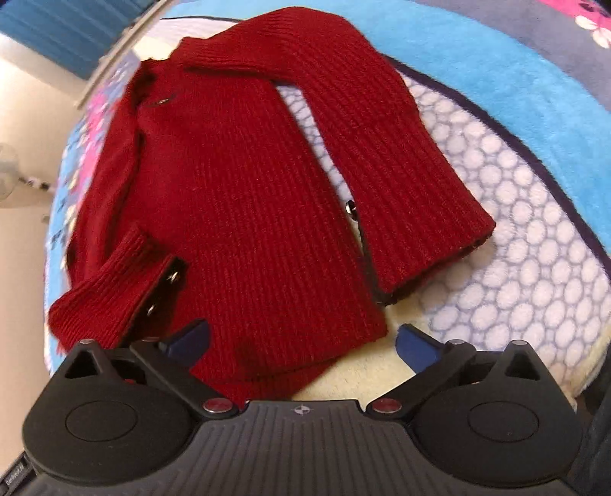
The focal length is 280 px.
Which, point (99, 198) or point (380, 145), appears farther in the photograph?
point (99, 198)

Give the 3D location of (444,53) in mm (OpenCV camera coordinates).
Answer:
(112, -160, 163)

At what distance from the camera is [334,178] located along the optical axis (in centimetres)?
17.4

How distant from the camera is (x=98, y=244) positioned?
0.257 metres

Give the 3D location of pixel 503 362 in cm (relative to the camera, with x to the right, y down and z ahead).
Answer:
(6.1, 3.2, 6.6)

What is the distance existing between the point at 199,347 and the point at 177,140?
0.782ft

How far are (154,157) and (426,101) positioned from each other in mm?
285

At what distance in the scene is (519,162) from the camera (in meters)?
0.125

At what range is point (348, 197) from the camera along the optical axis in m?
0.165

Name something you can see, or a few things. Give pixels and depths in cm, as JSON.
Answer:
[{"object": "small dark red knitted sweater", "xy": [237, 198], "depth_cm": 20.0}]

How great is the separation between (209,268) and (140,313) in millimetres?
73

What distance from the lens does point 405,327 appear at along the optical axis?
110 mm

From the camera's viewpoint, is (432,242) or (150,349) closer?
(150,349)

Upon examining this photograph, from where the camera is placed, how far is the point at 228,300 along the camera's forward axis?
0.180 metres

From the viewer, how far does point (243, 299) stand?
0.175 metres

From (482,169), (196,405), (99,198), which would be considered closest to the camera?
(196,405)

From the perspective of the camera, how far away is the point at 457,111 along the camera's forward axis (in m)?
0.149

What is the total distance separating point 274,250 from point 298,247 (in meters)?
0.017
